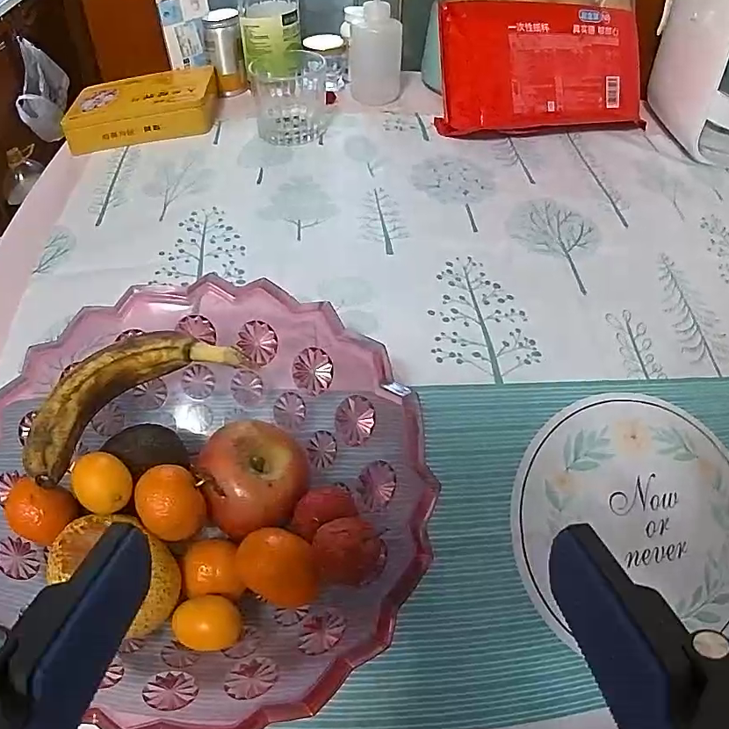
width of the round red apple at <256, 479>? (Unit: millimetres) 59 millimetres
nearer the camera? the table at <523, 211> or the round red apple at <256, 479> The round red apple
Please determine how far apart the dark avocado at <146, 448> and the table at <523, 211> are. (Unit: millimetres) 403 millimetres
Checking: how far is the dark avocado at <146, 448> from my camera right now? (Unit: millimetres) 293 millimetres
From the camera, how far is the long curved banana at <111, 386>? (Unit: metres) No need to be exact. 0.31 metres
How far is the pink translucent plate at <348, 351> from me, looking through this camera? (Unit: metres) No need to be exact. 0.32 metres
